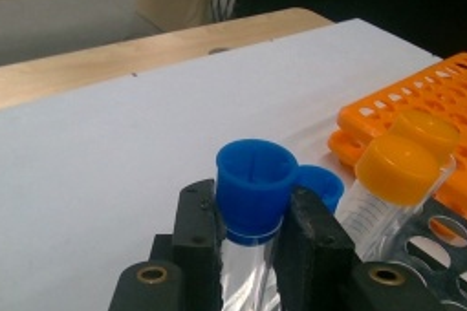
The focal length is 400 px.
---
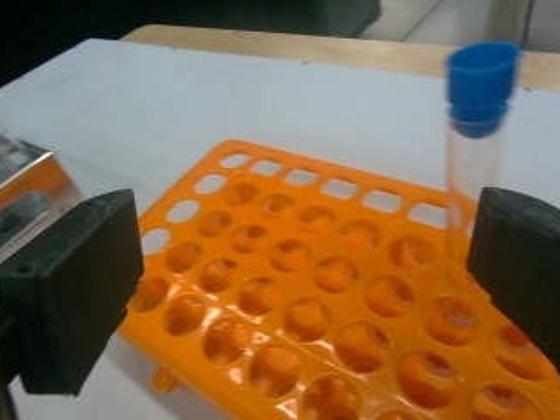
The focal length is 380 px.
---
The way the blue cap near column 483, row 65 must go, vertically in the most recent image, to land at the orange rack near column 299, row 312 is down.
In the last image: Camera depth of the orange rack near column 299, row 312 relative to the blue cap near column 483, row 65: farther.
